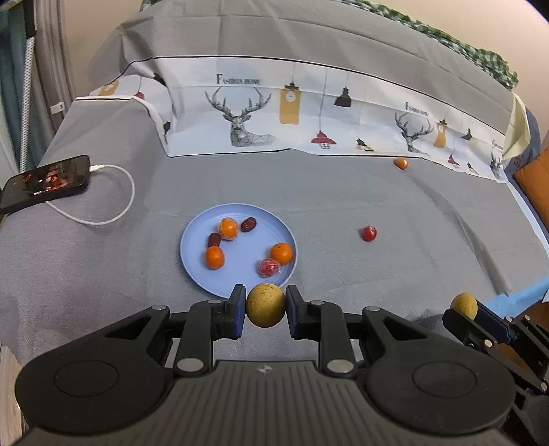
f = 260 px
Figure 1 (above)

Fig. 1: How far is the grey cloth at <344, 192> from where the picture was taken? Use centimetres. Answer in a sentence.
The estimated depth of the grey cloth at <344, 192> from the camera is 59.0 centimeters.
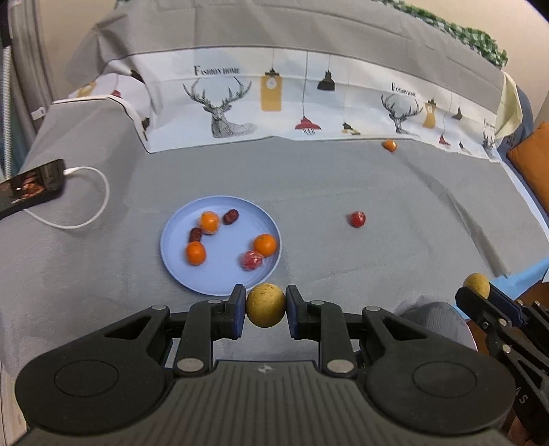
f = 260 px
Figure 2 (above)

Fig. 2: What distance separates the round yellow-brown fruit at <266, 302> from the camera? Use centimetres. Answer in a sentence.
The estimated depth of the round yellow-brown fruit at <266, 302> from the camera is 12.5 centimeters.
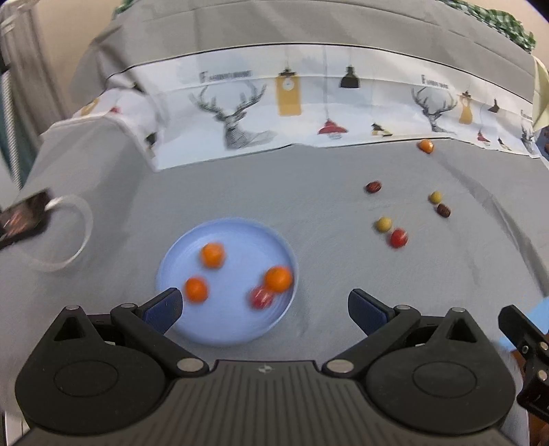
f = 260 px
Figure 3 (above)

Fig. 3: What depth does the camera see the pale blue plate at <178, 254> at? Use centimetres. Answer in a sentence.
In camera coordinates, the pale blue plate at <178, 254> has a depth of 37.5 centimeters.
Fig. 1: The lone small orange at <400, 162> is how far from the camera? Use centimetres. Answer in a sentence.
The image puts the lone small orange at <400, 162> at a depth of 69.2 centimeters.
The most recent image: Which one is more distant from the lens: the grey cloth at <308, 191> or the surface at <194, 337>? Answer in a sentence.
Of the grey cloth at <308, 191> and the surface at <194, 337>, the one sitting further away is the grey cloth at <308, 191>.
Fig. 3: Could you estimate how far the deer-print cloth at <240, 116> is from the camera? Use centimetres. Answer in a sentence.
The estimated depth of the deer-print cloth at <240, 116> from the camera is 59.6 centimeters.
